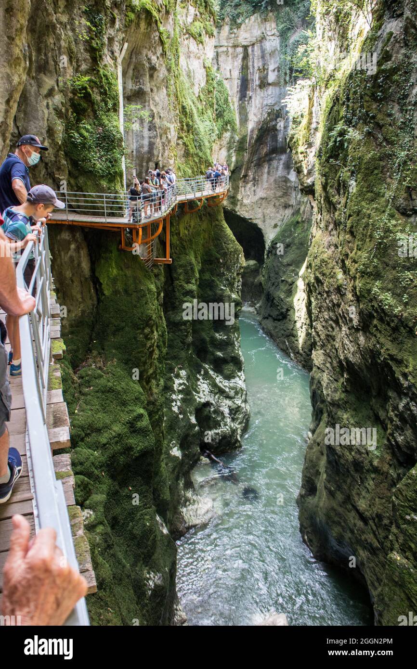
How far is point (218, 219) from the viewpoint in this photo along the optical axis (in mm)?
21359

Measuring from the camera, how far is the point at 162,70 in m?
14.7

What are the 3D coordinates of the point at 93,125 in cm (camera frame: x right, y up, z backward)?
(-274, 498, -991)

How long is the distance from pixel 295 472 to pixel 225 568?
18.2 ft

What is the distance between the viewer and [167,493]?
11.4 meters

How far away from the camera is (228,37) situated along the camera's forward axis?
109 ft

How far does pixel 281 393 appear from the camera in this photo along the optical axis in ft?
77.6

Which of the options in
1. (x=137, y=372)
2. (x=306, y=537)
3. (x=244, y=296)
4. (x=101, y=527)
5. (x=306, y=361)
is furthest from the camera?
(x=244, y=296)

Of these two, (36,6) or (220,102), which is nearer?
(36,6)

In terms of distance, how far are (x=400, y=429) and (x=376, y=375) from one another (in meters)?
1.59

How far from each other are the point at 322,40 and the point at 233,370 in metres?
13.4

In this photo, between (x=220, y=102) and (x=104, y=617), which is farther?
(x=220, y=102)

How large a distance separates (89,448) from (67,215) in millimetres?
4841

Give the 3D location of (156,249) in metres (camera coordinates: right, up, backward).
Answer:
(-1.74, 2.83, -13.88)

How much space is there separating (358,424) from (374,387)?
1.16 meters

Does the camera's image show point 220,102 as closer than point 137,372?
No

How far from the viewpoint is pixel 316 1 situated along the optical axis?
49.2 ft

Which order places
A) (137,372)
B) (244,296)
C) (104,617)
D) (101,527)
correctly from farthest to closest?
(244,296), (137,372), (101,527), (104,617)

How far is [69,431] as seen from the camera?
358cm

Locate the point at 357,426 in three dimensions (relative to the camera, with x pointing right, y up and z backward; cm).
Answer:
(378, -234, -1061)

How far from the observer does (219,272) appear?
20.2 m

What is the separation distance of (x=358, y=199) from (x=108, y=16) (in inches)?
299

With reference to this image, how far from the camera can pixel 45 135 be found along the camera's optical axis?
8.80 meters
